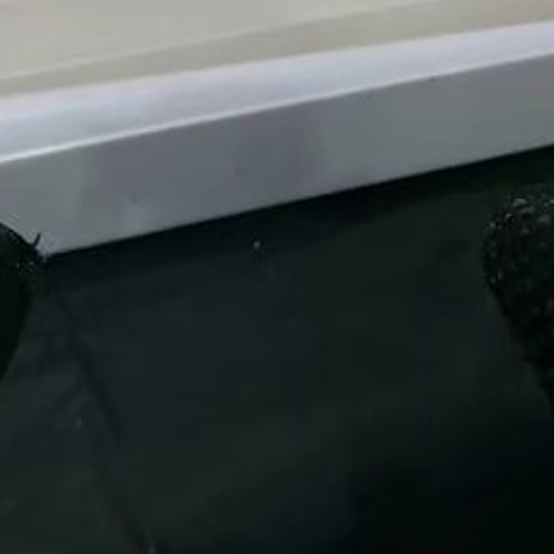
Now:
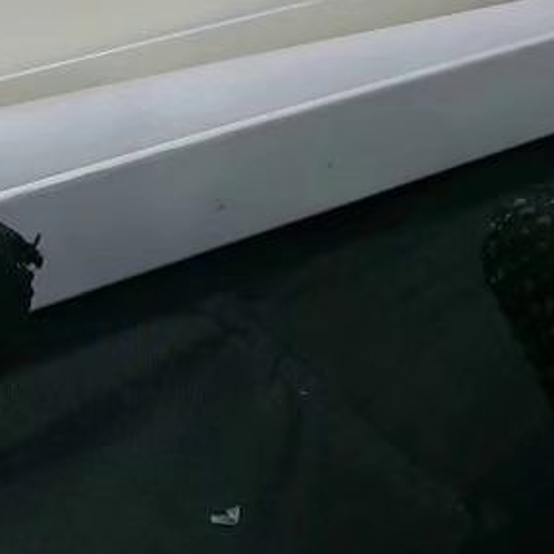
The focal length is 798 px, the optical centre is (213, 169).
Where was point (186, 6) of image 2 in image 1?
[158, 31]
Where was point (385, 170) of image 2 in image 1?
[245, 192]
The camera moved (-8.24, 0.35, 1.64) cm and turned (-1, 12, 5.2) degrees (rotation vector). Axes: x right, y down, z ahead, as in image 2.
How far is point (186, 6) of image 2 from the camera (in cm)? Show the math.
Match in image 1: (158, 31)
Lens distortion: small
Without the rotation = (158, 31) rotated by (1, -12, -5.2) degrees = (-29, 24)
Disparity in x = -29 - 186 = -215 px
Pixels from centre = -29 - 213 = -242 px
Depth = (focal length * move right - pixels from centre * move ahead) / disparity = (798 * (-8.24) - (-242) * 1.64) / (-215) = (-6575.52 - (-396.88)) / (-215) = -6178.64 / (-215) = 28.7 cm
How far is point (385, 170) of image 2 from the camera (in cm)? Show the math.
Match in image 1: (245, 192)
Lens distortion: small
Without the rotation = (245, 192) rotated by (1, -12, -5.2) degrees = (78, 183)
Disparity in x = 78 - 385 = -307 px
Pixels from centre = 78 - 213 = -135 px
Depth = (focal length * move right - pixels from centre * move ahead) / disparity = (798 * (-8.24) - (-135) * 1.64) / (-307) = (-6575.52 - (-221.4)) / (-307) = -6354.12 / (-307) = 20.7 cm
